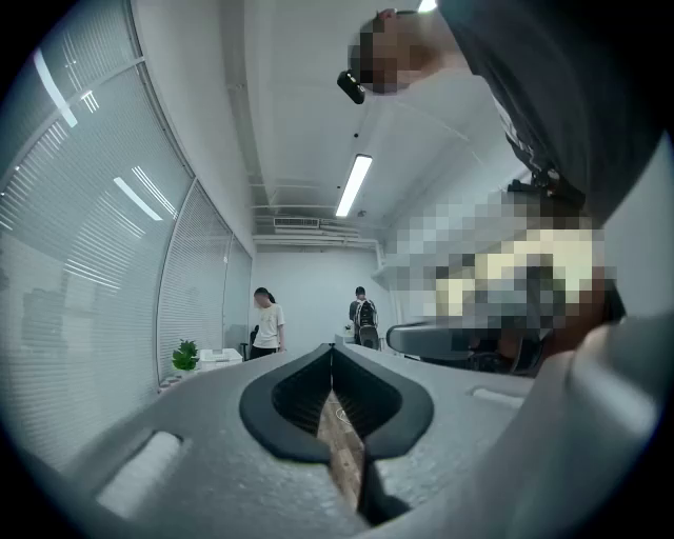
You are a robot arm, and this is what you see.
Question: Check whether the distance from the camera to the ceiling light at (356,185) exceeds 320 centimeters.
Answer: no

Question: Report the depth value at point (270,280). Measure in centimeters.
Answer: around 341.5 centimeters

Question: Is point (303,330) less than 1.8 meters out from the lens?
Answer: no

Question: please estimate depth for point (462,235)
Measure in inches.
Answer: around 80.4 inches

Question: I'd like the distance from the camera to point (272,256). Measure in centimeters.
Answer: around 361.5 centimeters

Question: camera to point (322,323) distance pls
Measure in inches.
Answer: around 131.5 inches

